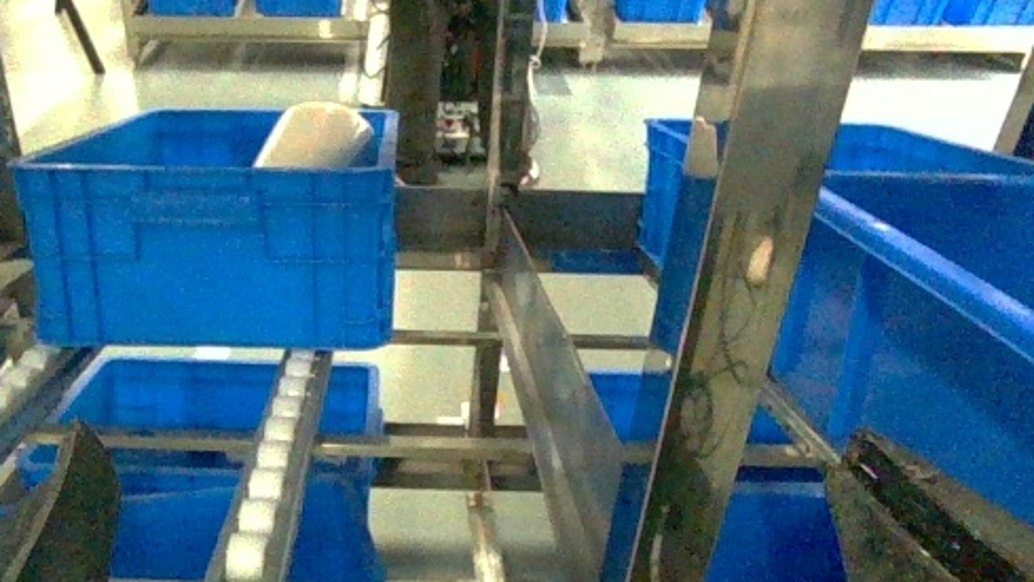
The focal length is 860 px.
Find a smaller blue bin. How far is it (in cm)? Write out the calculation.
Position in the image: (208, 250)
Endpoints: (26, 229), (396, 229)
Apparent span = 396 − 26 = 370 px
True span ≈ 31.0 cm
Distance from the camera = focal length × true span / apparent span = 860 × 31.0 / 370 = 72.1 cm
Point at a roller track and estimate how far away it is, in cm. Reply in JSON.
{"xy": [271, 473], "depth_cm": 57.8}
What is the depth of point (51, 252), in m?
0.72
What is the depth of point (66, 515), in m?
0.09
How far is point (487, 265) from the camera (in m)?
1.08
